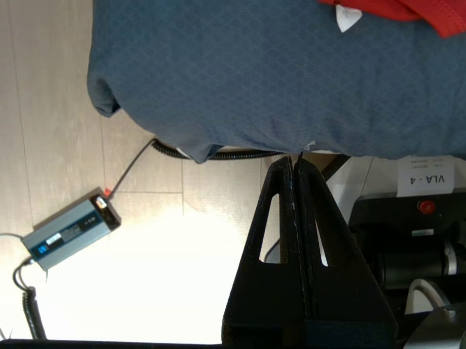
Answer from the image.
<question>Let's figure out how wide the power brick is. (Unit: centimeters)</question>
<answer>roughly 12.3 cm</answer>
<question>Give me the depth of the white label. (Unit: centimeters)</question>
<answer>roughly 19.8 cm</answer>
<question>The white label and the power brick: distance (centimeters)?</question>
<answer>roughly 88.1 cm</answer>
